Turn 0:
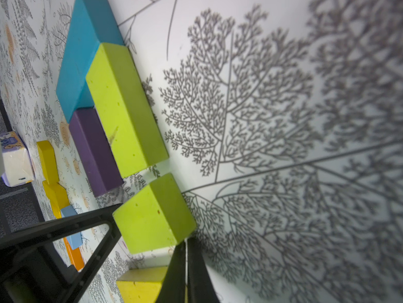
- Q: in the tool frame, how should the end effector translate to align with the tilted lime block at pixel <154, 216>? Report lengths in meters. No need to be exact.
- The move is 0.02 m to the left and 0.02 m up.
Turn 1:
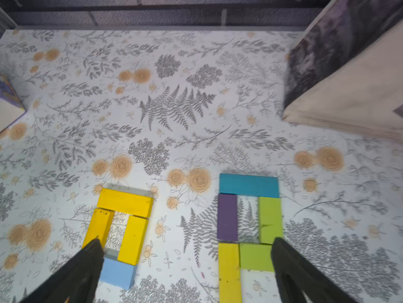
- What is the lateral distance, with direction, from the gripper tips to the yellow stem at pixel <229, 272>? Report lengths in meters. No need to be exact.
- 0.06 m to the right.
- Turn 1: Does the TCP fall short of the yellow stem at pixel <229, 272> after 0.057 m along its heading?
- yes
